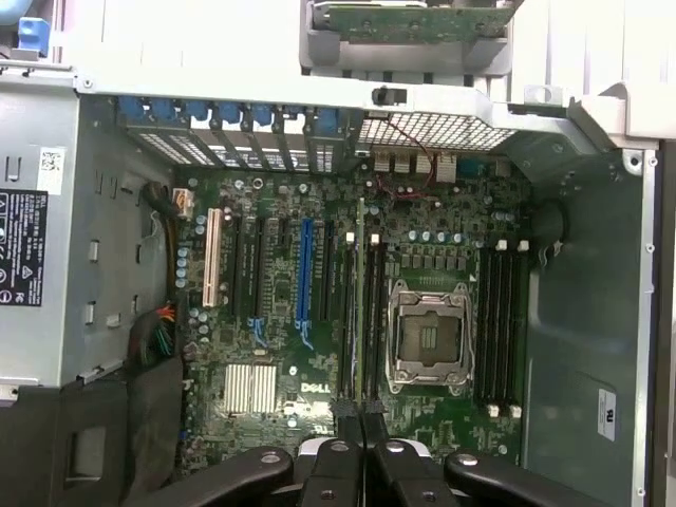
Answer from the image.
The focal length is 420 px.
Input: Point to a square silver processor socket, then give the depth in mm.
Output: (x=431, y=338), 381 millimetres
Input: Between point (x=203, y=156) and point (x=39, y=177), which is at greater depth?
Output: point (x=203, y=156)
